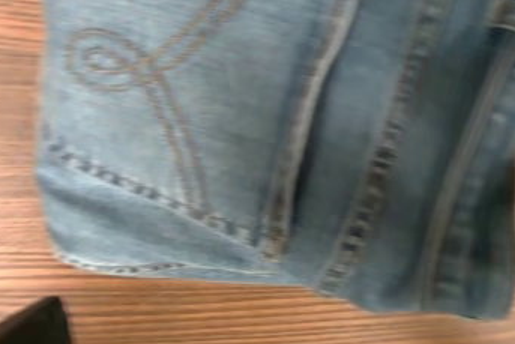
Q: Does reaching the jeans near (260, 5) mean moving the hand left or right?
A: left
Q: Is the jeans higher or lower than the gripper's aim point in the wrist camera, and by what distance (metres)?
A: 0.037 up
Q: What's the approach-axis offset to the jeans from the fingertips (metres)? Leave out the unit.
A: 0.138
